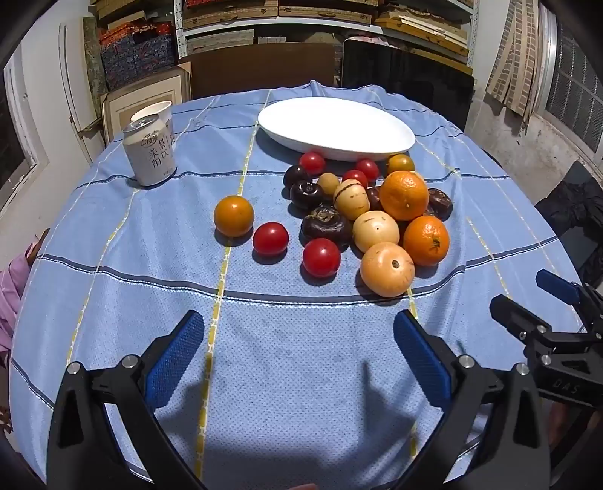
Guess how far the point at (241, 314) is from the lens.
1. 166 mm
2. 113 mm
1.
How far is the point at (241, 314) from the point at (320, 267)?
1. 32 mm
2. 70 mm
2.
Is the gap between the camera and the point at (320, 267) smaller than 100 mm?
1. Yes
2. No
2.
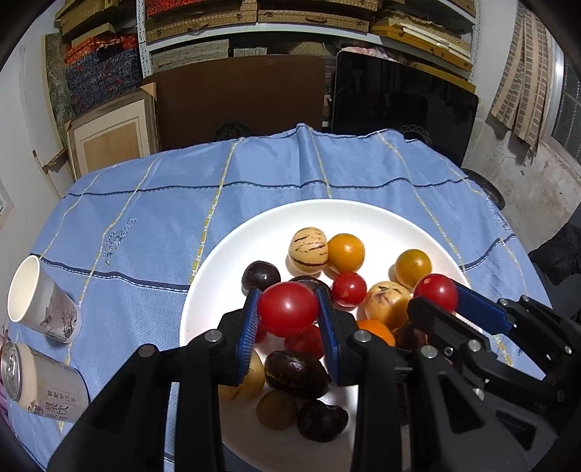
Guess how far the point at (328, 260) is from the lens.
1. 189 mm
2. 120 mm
1.
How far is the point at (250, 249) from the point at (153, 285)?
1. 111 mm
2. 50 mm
1.
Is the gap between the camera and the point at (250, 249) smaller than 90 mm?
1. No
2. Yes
1.
